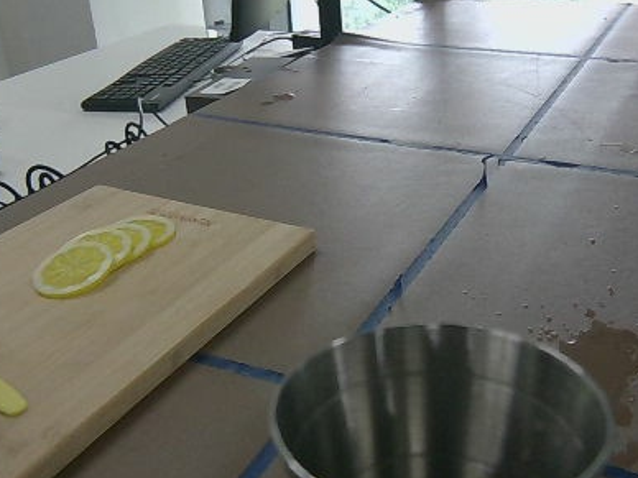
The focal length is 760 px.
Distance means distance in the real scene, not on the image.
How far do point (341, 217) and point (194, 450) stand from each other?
0.966ft

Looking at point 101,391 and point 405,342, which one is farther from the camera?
point 101,391

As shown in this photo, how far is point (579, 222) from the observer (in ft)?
2.086

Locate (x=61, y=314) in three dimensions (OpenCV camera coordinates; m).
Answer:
(-0.174, 0.051, 0.533)

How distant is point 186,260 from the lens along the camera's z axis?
589 millimetres

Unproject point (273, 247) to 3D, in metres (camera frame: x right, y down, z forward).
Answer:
(-0.035, 0.006, 0.598)

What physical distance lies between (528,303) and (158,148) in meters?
0.483

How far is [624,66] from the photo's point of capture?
1030 millimetres

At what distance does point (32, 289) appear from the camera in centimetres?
56.6

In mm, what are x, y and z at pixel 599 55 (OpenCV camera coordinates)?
(408, -268, 1088)

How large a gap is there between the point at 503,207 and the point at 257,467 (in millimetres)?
357

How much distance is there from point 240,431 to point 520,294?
0.226 metres

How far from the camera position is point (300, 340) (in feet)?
1.690

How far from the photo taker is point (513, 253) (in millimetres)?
597

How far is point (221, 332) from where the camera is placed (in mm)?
528

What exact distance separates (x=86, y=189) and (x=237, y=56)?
0.890 m

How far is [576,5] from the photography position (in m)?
1.389

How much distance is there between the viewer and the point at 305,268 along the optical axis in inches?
23.61

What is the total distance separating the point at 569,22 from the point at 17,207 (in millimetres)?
953

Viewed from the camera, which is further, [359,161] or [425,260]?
[359,161]

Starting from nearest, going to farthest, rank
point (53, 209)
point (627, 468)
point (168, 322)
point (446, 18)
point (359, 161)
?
1. point (627, 468)
2. point (168, 322)
3. point (53, 209)
4. point (359, 161)
5. point (446, 18)

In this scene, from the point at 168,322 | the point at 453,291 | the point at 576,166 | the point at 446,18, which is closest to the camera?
the point at 168,322

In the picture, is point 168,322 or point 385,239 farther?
point 385,239
